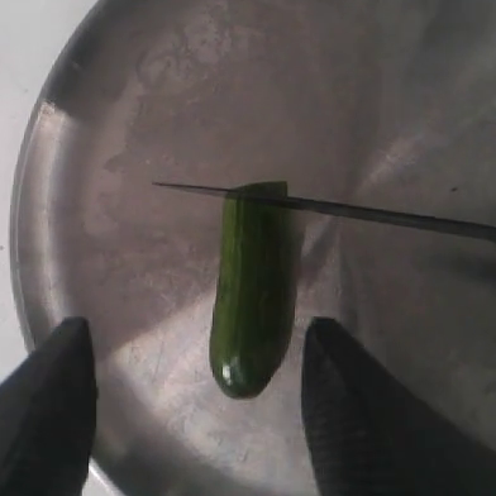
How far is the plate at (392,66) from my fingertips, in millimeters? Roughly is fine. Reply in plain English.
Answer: From the fingertips, the distance to the plate at (392,66) comes to 168 mm.
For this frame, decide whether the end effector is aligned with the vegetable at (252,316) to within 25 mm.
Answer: No
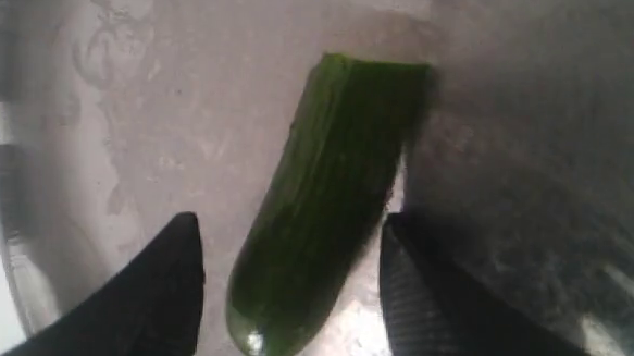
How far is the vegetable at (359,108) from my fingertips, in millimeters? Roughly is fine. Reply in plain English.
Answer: From the fingertips, the distance to the vegetable at (359,108) comes to 36 mm.
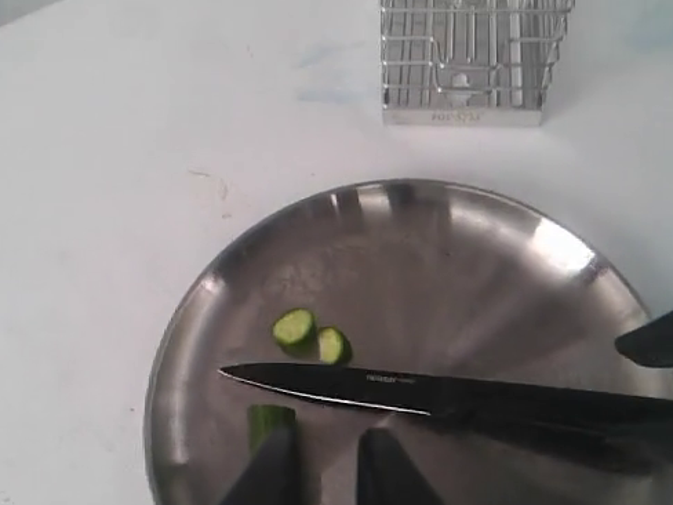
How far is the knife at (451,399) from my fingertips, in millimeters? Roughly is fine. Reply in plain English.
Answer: From the fingertips, the distance to the knife at (451,399) comes to 216 mm.
